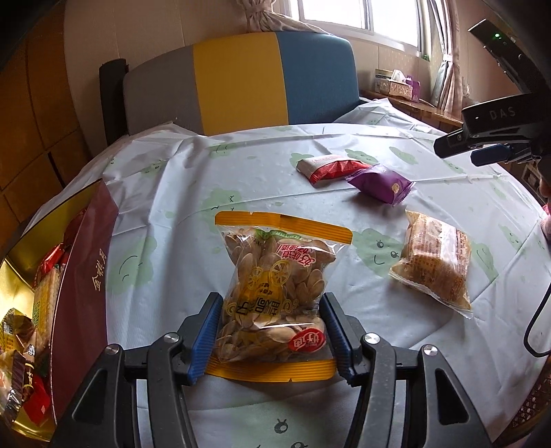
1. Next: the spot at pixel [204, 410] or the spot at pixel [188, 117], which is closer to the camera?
spot at pixel [204, 410]
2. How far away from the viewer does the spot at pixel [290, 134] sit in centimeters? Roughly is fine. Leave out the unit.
35
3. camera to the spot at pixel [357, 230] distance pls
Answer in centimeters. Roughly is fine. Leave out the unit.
17
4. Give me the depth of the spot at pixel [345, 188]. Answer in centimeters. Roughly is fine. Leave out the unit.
22
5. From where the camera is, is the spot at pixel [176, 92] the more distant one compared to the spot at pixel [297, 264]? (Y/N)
Y
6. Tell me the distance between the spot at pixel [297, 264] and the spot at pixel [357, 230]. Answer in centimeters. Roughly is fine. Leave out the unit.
9
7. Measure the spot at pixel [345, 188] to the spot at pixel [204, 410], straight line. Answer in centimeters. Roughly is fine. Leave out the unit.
23
